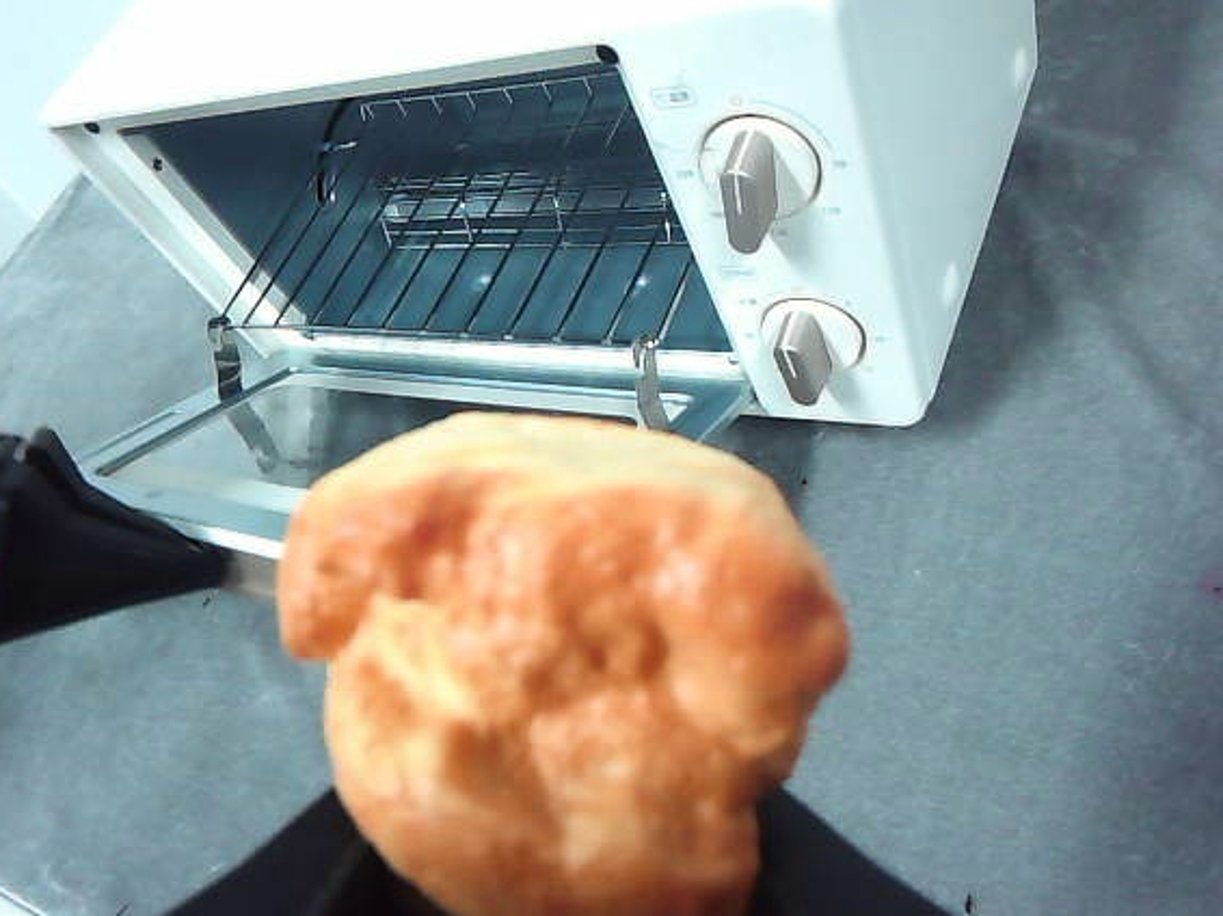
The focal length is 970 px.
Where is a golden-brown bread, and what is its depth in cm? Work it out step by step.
Pixel: (565, 670)
Edge pixels: (279, 566), (791, 771)
Size in pixels = sqrt((791 - 279)^2 + (771 - 566)^2) = 552 px
Actual size ≈ 4.6 cm
Distance from the camera = focal length * actual size / size in pixels = 970 * 4.6 / 552 = 8.1 cm
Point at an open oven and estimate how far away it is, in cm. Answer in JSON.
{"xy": [878, 130], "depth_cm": 27.4}
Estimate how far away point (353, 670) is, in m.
0.080
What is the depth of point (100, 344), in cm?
73.0
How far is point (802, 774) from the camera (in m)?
0.345
